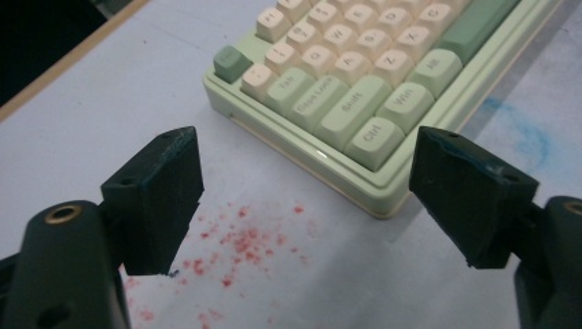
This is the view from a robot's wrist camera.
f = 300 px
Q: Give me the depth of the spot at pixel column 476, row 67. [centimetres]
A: About 13.9 centimetres.
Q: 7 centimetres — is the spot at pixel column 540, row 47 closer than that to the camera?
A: Nope.
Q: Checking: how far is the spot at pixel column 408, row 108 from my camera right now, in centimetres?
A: Its depth is about 13.0 centimetres.
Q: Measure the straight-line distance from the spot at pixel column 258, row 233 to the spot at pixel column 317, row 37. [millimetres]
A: ~116 millimetres
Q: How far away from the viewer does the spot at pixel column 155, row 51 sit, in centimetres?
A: Looks like 29.0 centimetres.
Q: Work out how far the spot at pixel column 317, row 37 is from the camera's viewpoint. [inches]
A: 6.8 inches.
